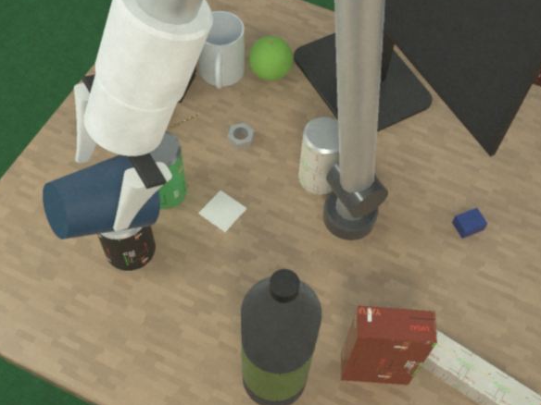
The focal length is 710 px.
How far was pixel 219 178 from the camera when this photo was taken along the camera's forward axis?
3.676ft

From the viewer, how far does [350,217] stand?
3.418 ft

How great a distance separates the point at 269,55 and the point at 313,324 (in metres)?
0.567

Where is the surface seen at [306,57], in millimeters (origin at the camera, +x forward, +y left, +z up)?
(1242, -63, 256)

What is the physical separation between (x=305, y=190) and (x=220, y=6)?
1.406 ft

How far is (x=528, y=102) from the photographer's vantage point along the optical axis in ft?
3.995

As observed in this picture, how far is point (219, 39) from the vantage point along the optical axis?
122.4 centimetres

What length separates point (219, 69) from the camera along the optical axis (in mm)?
1135

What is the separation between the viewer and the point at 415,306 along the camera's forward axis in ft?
3.344

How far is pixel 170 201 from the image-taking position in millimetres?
1067

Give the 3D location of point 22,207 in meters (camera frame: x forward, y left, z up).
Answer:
(1.085, 0.378, -0.008)

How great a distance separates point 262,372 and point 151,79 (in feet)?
1.350

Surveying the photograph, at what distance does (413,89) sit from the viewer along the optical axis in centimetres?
121.2

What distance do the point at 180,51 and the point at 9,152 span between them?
1823 millimetres

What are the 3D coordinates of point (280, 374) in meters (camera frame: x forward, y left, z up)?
(0.807, -0.011, -0.196)

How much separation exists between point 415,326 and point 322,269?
24.7 cm

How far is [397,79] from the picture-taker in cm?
122.2
